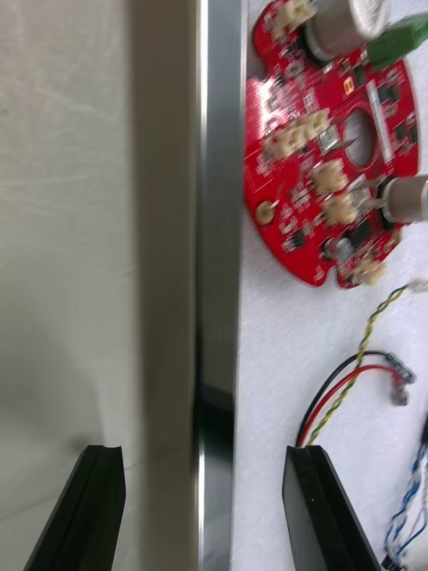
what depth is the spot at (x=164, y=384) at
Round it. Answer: 12 centimeters
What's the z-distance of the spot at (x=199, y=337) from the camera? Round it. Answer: 9 centimeters
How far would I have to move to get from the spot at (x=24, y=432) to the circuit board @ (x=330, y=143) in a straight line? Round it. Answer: 12 centimeters
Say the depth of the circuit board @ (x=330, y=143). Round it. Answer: 11 centimeters
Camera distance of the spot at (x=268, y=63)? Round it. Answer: 9 centimeters
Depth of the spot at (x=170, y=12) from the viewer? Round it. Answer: 9 centimeters
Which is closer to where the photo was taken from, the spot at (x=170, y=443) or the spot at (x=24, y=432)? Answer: the spot at (x=24, y=432)
